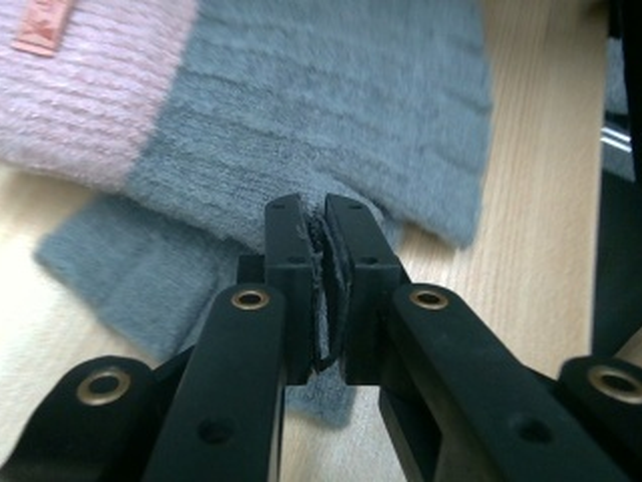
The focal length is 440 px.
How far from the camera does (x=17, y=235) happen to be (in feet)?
0.379

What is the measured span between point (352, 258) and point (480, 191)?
85mm

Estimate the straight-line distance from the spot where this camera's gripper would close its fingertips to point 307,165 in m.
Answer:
0.035

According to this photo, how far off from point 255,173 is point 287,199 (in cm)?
2.2

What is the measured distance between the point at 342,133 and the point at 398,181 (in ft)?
0.080

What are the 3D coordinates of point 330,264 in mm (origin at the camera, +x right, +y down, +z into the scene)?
(2, 5, 97)

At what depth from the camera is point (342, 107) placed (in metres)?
0.150

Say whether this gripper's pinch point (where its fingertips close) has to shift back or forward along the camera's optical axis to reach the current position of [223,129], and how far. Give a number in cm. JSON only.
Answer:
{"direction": "forward", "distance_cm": 2.6}

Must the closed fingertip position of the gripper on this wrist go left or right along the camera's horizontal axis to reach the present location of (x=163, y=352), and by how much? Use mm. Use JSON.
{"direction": "left", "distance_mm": 36}

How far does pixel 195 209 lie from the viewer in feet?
0.401

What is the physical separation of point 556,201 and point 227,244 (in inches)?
4.56

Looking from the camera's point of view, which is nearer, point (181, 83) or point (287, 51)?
point (181, 83)

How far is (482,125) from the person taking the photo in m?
0.165

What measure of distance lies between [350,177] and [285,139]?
0.024 m

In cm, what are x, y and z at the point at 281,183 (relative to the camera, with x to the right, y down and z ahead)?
(-1.2, -1.7, 12.9)

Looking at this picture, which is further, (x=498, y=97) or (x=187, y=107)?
(x=498, y=97)

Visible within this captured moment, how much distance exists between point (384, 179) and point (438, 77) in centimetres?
5.4

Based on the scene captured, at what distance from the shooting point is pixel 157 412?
6.0 centimetres

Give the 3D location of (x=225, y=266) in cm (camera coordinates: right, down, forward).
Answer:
(-2.5, 0.7, 11.3)

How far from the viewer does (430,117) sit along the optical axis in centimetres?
15.9

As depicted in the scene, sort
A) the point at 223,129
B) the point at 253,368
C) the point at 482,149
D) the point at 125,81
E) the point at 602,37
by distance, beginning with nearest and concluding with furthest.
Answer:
the point at 253,368
the point at 125,81
the point at 223,129
the point at 482,149
the point at 602,37

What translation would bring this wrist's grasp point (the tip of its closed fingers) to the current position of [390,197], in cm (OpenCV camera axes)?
(2.7, -0.9, 3.4)

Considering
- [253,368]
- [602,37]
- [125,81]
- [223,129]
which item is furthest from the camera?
[602,37]

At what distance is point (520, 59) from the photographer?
18.5 cm

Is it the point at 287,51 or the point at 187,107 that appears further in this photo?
the point at 287,51

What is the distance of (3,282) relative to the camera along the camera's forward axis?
110mm

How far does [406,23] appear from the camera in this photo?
175 mm
